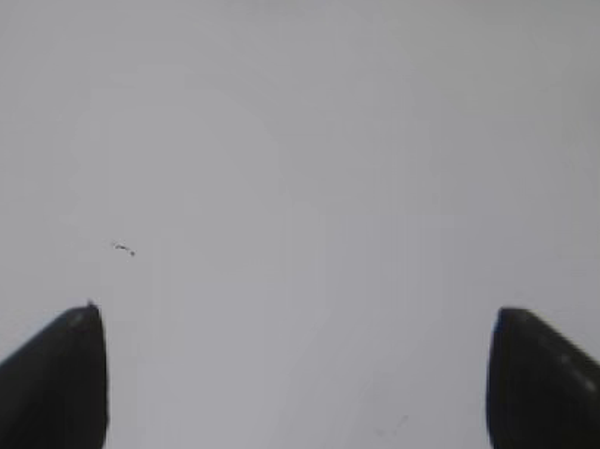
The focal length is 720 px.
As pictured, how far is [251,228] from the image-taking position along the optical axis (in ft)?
1.23

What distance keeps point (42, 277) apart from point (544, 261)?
24.9cm

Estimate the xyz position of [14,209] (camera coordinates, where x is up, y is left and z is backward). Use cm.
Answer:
(0.8, 15.0, -37.8)

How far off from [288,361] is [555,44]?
27.8cm

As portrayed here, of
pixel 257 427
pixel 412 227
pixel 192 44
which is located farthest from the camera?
pixel 192 44

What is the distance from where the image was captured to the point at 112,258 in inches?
14.30

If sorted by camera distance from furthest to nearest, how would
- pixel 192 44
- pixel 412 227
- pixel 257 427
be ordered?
pixel 192 44, pixel 412 227, pixel 257 427

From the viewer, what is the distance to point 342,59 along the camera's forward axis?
0.45 meters

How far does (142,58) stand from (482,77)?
21.3 cm

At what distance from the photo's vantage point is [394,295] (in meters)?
0.36

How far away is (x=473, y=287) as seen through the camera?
359 mm

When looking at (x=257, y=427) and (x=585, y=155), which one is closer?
(x=257, y=427)

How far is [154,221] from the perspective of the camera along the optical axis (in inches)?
14.83

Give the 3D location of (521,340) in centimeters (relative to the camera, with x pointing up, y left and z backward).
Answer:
(-1.7, -3.2, -10.7)

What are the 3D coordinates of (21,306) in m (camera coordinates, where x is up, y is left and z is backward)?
(-0.039, 0.133, -0.347)

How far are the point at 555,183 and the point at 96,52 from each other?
28.6cm

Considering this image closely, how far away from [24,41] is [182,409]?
26.8 centimetres

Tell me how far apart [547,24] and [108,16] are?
291 mm

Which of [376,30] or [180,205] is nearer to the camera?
[180,205]

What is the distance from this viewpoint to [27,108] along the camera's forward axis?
1.380 ft

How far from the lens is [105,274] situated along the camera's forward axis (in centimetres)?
35.8

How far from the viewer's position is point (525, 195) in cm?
39.3
